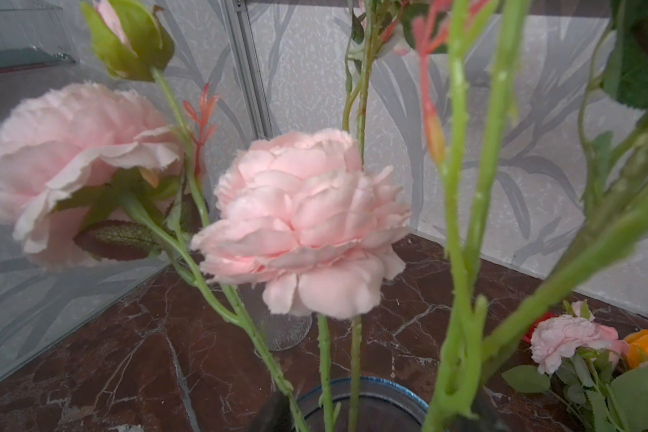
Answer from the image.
Judging by the image, how wide do you think the pink flower at <306, 231> is?
Maybe 71 millimetres.
Camera-to-vase at <393, 408> range?
Roughly 169 millimetres.
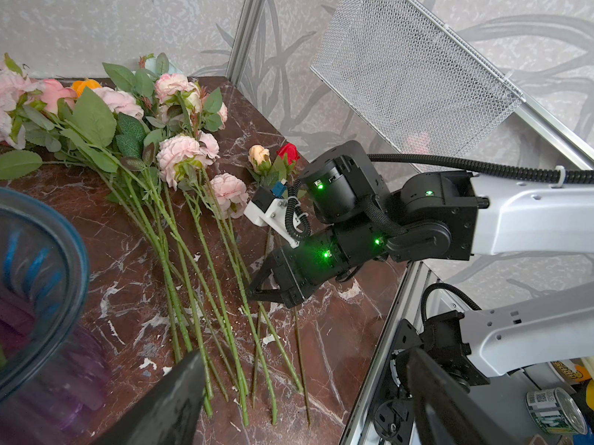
Camera-to-frilly pink bloom at <55, 91> range?
Roughly 338 millimetres.
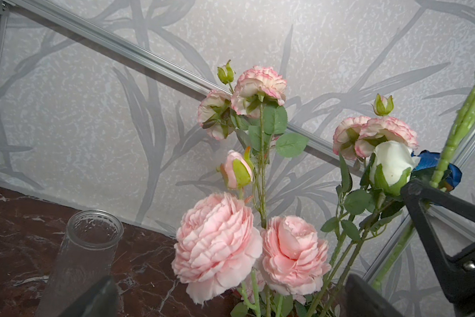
Camera-to-pink flower at <220, 242> range?
Roughly 167 millimetres.
